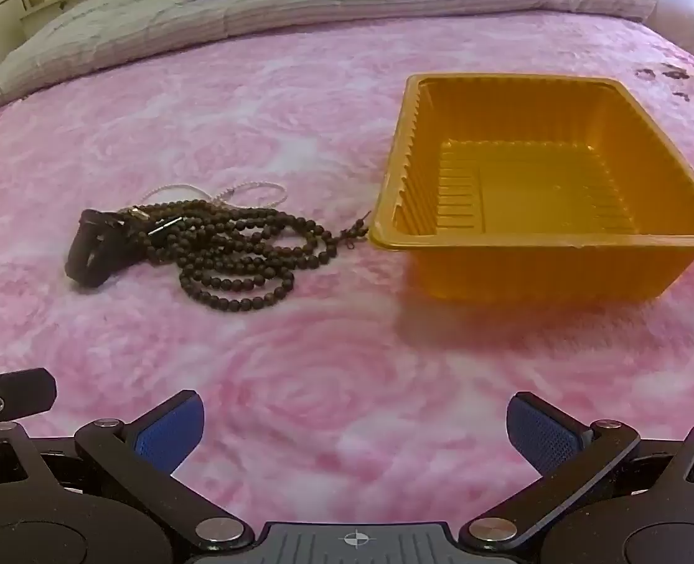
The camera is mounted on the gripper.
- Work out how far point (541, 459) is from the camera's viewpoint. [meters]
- approx. 0.103 m
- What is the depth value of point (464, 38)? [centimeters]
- approx. 64.6 cm
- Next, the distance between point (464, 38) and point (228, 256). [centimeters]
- approx. 54.6 cm
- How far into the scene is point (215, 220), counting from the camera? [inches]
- approx. 14.3 in
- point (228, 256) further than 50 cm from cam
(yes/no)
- no
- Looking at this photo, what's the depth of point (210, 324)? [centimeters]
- approx. 28.8 cm
